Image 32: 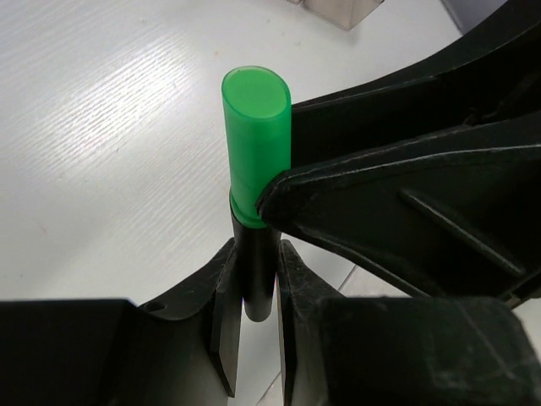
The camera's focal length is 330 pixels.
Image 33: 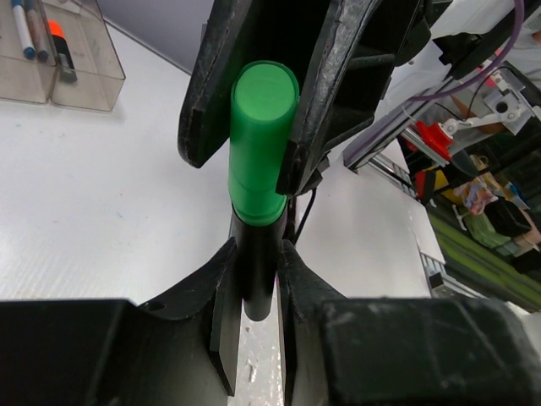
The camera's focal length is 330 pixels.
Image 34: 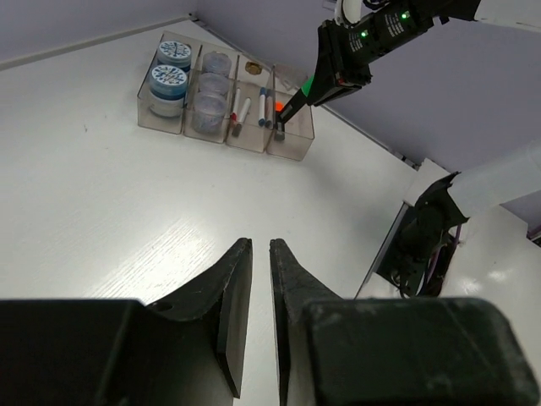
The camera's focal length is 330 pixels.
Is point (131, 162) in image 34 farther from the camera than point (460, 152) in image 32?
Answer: yes
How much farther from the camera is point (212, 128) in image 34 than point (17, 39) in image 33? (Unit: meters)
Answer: 0.152 metres
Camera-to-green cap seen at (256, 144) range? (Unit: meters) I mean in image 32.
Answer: 0.078 metres
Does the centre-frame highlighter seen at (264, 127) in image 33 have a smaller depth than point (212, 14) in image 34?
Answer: yes
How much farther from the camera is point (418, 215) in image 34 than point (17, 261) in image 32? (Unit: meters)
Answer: 0.264 metres
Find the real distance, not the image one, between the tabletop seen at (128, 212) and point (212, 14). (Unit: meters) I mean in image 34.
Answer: 0.669 metres
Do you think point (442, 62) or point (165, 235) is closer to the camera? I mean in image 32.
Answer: point (442, 62)
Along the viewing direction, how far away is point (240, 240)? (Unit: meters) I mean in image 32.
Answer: 0.110 metres
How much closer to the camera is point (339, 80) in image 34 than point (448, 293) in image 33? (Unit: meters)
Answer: 0.235 metres
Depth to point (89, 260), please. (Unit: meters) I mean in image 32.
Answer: 0.281 metres
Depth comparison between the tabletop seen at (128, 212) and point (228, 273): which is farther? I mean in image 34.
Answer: the tabletop seen at (128, 212)
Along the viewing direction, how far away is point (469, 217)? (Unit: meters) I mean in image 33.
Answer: 3.030 metres
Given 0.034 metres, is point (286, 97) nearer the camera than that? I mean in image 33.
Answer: no
